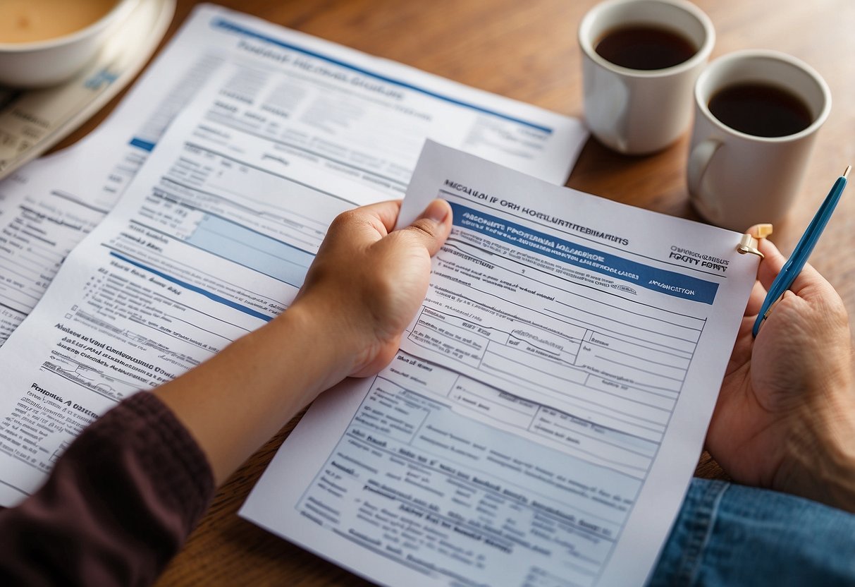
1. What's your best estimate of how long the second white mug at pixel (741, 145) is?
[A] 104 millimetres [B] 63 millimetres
[A]
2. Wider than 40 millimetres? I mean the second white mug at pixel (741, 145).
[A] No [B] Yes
[B]
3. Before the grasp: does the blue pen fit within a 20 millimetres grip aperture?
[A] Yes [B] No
[A]
